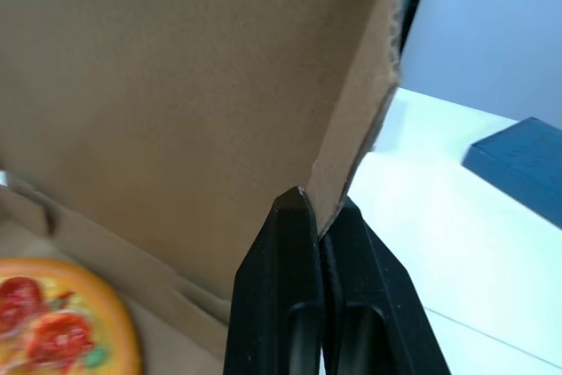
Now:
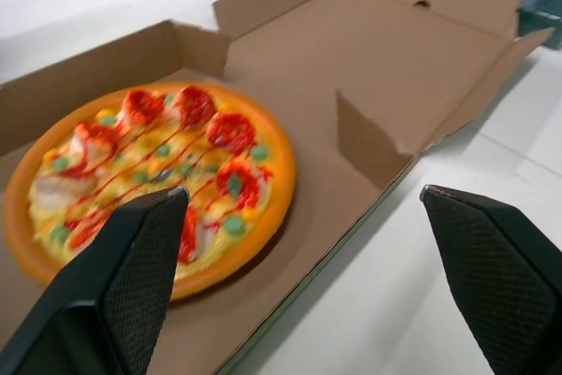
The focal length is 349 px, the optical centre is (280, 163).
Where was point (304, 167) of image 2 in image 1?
[157, 345]
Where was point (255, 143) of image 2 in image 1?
[91, 343]
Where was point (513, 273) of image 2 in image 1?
on the gripper
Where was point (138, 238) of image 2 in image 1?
on the gripper
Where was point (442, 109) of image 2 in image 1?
hidden
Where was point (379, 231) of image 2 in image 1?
out of view
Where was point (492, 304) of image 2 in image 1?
on the gripper
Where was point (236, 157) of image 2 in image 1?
[69, 373]
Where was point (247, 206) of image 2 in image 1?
out of view
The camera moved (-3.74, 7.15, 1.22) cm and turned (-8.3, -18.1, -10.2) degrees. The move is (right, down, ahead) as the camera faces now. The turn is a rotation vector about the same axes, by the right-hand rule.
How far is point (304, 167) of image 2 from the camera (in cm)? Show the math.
In image 1: (157, 345)
Lens distortion: small
Corrected for the turn = (157, 345) rotated by (8.3, 18.1, 10.2) degrees = (253, 263)
Disparity in y = 263 - 167 = 96 px
Pixels from centre = 263 - 163 = 100 px
Depth = (focal length × move down - pixels from centre × move ahead) / disparity = (349 × 7.15 - 100 × 1.22) / 96 = (2495.35 - 122) / 96 = 2373.35 / 96 = 24.7 cm
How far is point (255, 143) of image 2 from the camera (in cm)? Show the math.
In image 1: (91, 343)
Lens distortion: small
Corrected for the turn = (91, 343) rotated by (8.3, 18.1, 10.2) degrees = (203, 246)
Disparity in y = 246 - 143 = 103 px
Pixels from centre = 246 - 163 = 83 px
Depth = (focal length × move down - pixels from centre × move ahead) / disparity = (349 × 7.15 - 83 × 1.22) / 103 = (2495.35 - 101.26) / 103 = 2394.09 / 103 = 23.2 cm
